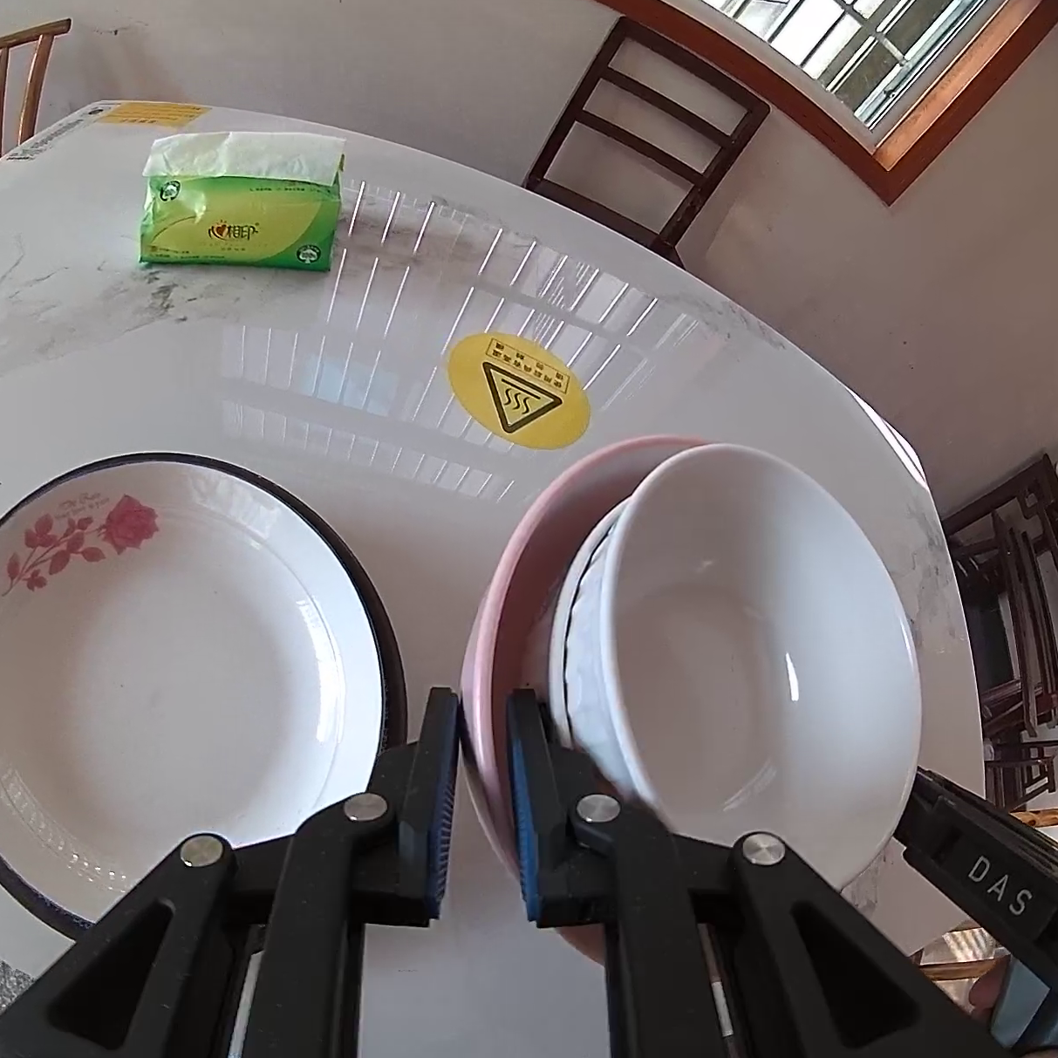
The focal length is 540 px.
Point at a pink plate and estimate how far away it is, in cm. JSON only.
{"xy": [492, 645], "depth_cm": 11.1}
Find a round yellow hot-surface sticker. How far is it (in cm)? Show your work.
Location: (517, 392)
Edges: (453, 344), (582, 435)
Size in pixels = sqrt((582 - 453)^2 + (435 - 344)^2) = 158 px
Physical size ≈ 10.2 cm
Distance from the camera = focal length * physical size / size in pixels = 540 * 10.2 / 158 = 34.9 cm
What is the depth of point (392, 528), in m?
0.26
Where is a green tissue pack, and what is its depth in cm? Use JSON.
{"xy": [243, 206], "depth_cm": 24.8}
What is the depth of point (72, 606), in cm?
16.6
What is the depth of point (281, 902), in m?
0.05
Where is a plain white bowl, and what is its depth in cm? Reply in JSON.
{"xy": [744, 655], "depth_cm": 15.6}
